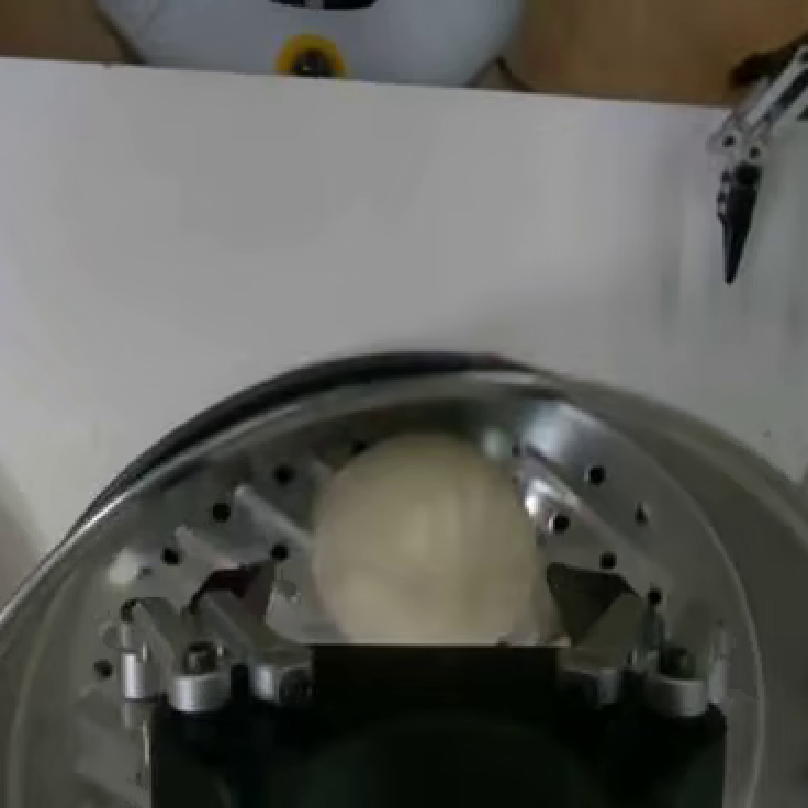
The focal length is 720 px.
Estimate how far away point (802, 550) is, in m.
0.212
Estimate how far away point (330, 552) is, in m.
0.228
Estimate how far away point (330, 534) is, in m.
0.230
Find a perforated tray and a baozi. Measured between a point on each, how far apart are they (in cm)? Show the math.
Perforated tray: pixel (635, 517), depth ≈ 27.3 cm
Baozi: pixel (422, 528), depth ≈ 21.4 cm
Offset across the image ≈ 8.5 cm
Depth offset = 27.3 - 21.4 = 5.9 cm
Straight-line distance = √(offset across the image² + depth offset²) = √(8.5² + 5.9²) = 10.3 cm
